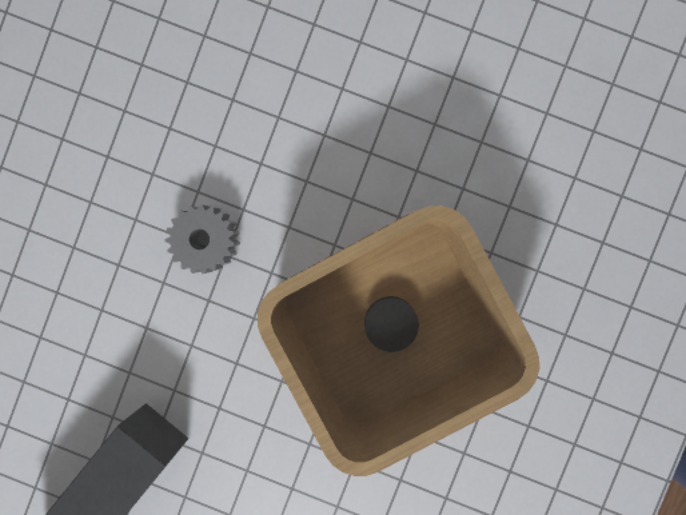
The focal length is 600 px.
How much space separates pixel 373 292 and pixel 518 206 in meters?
0.117

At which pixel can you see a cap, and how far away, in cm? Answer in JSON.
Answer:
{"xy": [391, 324], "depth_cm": 40.0}

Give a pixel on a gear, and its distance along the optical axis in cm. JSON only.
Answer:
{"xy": [190, 234], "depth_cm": 39.7}

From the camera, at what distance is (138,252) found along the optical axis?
0.419 meters

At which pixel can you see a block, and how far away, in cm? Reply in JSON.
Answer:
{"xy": [103, 488], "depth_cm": 37.5}

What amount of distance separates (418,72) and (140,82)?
7.62 inches

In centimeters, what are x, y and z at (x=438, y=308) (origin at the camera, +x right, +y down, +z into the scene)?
(6.6, 3.5, 41.1)

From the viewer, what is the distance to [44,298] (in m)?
0.423

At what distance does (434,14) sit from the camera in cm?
40.7

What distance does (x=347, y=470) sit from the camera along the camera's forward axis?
0.345 m

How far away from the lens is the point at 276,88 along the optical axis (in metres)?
0.412

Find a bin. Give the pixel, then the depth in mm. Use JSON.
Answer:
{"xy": [411, 383], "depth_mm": 414}

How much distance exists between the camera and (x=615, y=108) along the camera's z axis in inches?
15.97

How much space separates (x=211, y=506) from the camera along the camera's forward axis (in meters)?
0.425

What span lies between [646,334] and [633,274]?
0.043 meters

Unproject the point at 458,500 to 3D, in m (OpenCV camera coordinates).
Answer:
(0.081, 0.171, 0.419)

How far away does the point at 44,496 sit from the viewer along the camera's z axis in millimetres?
428
